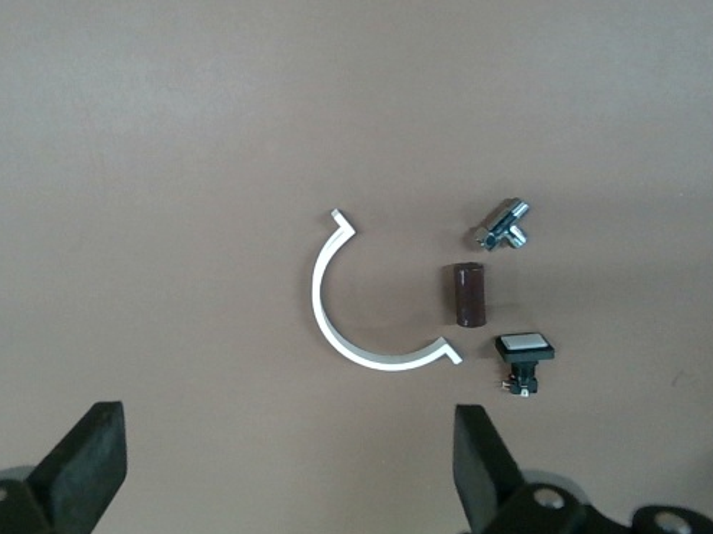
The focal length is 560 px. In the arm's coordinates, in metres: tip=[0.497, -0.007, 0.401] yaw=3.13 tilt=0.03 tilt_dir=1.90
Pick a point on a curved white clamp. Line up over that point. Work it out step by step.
Curved white clamp: at (392, 363)
Where the gripper would land: (311, 241)
Gap right in the image ≈ 0.080 m
Gap up in the image ≈ -0.127 m
Image right, in the arm's axes = (cos(yaw), sin(yaw)) = (cos(3.13), sin(3.13)) = (-1.000, 0.012)
Image up, in the arm's axes = (-sin(yaw), cos(yaw)) = (-0.012, -1.000)
Move = gap right × image right + gap up × image up = 0.080 × (-1.000, 0.012) + (-0.127) × (-0.012, -1.000) = (-0.078, 0.128) m
Target = tip + move = (0.497, -0.007) + (-0.078, 0.128) = (0.419, 0.121) m
Distance to move = √((-0.078)² + 0.128²) = 0.150 m
Lined up before moving (within 0.02 m)? 0.150 ≥ 0.02, so no
